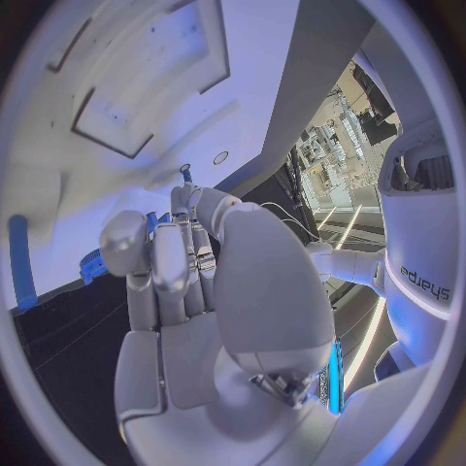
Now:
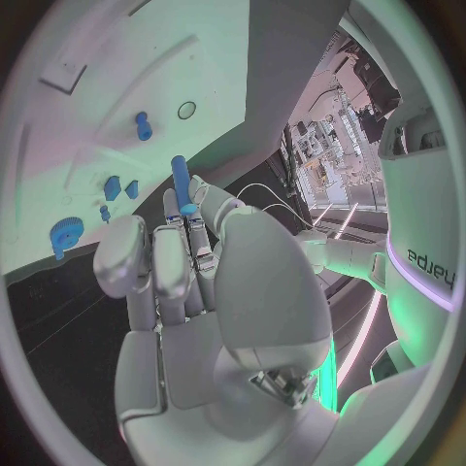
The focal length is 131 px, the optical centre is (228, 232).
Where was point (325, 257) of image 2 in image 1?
[331, 267]
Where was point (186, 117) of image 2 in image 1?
[219, 162]
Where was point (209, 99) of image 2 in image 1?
[238, 145]
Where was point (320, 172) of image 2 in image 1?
[323, 176]
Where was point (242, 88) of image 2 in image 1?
[264, 132]
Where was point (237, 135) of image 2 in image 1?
[253, 164]
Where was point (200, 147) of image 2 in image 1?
[223, 178]
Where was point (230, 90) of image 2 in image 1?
[255, 135]
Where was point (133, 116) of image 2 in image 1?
[178, 168]
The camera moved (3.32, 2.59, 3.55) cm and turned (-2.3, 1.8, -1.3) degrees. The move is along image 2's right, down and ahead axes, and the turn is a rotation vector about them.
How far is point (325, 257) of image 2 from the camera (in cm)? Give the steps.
In image 1: (331, 267)
Lens distortion: too large to triangulate
Depth ≈ 34.5 cm
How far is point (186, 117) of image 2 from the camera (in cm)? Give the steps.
In image 1: (219, 162)
Lens distortion: too large to triangulate
Depth ≈ 12.8 cm
